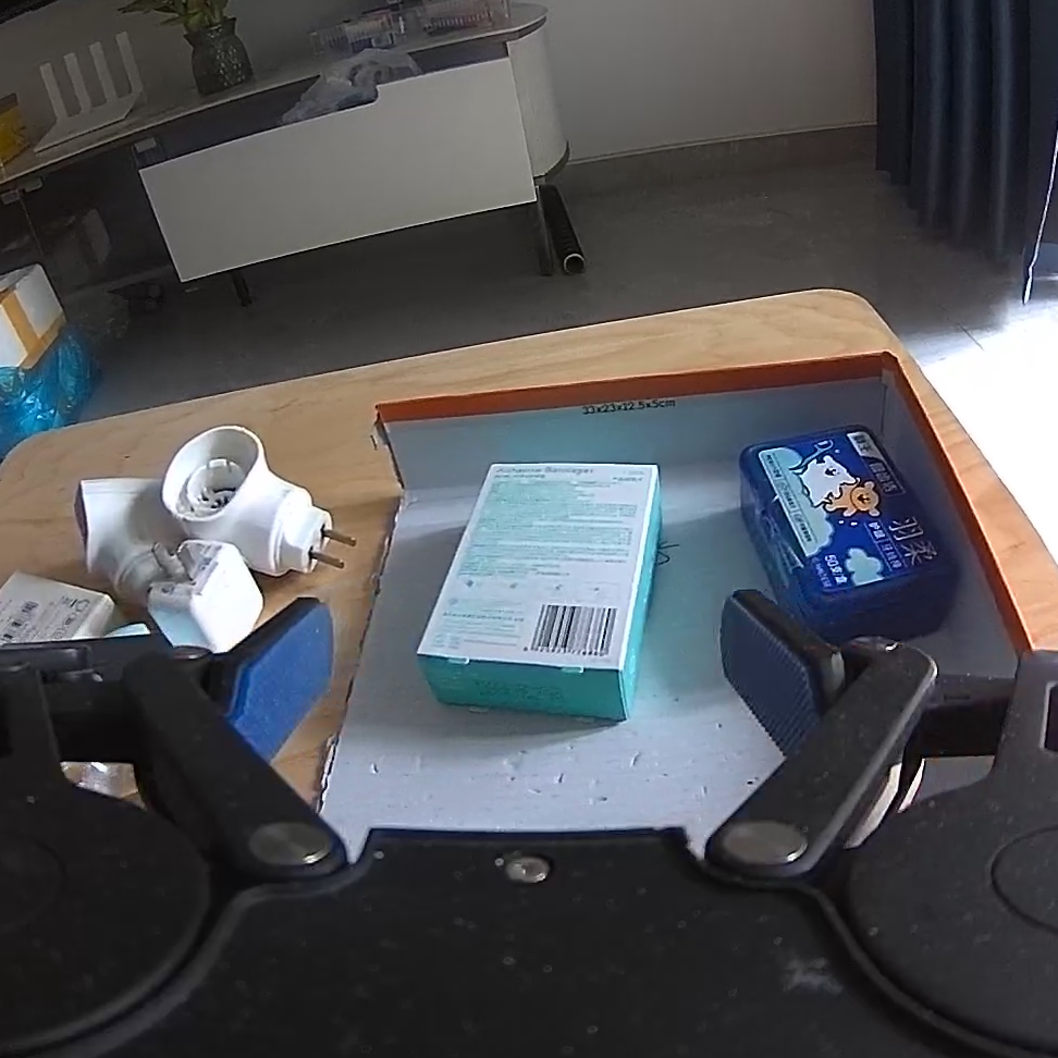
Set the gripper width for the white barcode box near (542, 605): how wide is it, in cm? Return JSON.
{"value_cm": 6.8}
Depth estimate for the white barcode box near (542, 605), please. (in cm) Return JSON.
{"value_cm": 25.7}
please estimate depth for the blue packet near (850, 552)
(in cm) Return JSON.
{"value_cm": 24.7}
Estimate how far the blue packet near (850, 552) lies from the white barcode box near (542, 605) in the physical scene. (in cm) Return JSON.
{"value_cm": 10.2}
